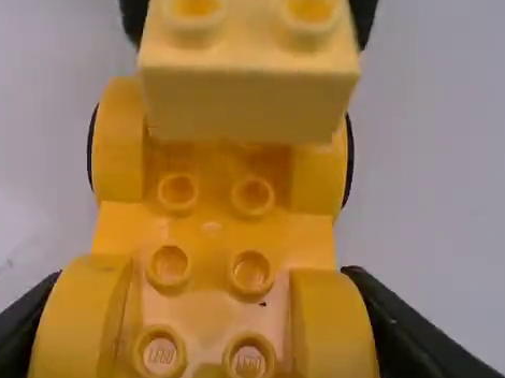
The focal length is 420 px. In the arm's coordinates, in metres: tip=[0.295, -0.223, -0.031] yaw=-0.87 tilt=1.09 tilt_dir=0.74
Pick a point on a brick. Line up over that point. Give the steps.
Brick: at (247, 100)
Where the gripper would land: (205, 292)
Gap right in the picture ≈ 0.011 m
Gap up in the picture ≈ 0.016 m
Picture right, in the arm's axes = (cos(yaw), sin(yaw)) = (cos(-0.87), sin(-0.87)) = (0.645, -0.764)
Picture up, in the arm's axes = (-sin(yaw), cos(yaw)) = (0.764, 0.645)
Move = gap right * picture right + gap up * picture up = 0.011 * (0.645, -0.764) + 0.016 * (0.764, 0.645) = (0.019, 0.002) m
Goal = tip + move = (0.295, -0.223) + (0.019, 0.002) = (0.314, -0.221) m
Length of the move = sqrt(0.019^2 + 0.002^2) = 0.019 m
Lined up already (within 0.02 m)? 0.019 < 0.02, so yes
